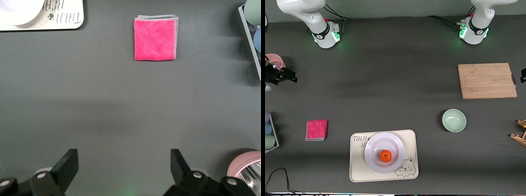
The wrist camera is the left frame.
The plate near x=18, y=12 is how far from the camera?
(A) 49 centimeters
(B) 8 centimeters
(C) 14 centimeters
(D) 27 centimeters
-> (A) 49 centimeters
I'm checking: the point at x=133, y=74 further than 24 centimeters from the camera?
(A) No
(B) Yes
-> (B) Yes
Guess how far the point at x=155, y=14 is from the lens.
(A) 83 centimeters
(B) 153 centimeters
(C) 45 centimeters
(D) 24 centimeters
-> (C) 45 centimeters
